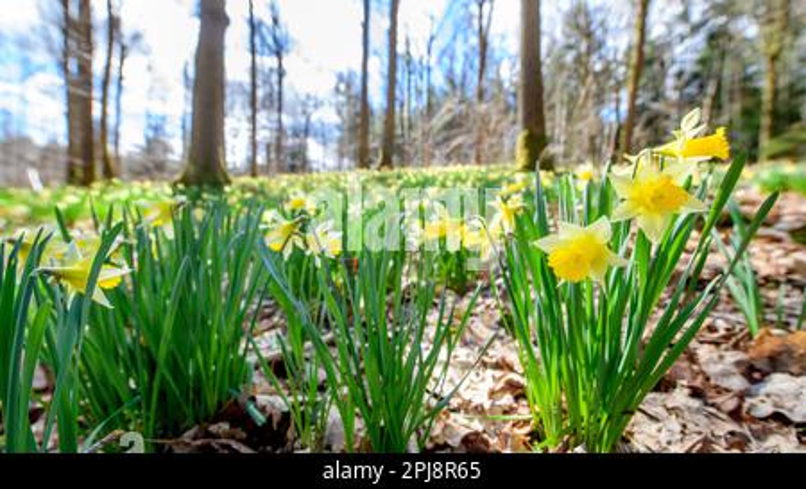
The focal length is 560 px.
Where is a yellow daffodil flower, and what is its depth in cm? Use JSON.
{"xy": [654, 197], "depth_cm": 38.7}
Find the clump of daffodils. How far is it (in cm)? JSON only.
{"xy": [617, 283], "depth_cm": 43.2}
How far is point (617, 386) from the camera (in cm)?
41.6
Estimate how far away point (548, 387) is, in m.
0.453
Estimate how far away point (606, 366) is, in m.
0.416
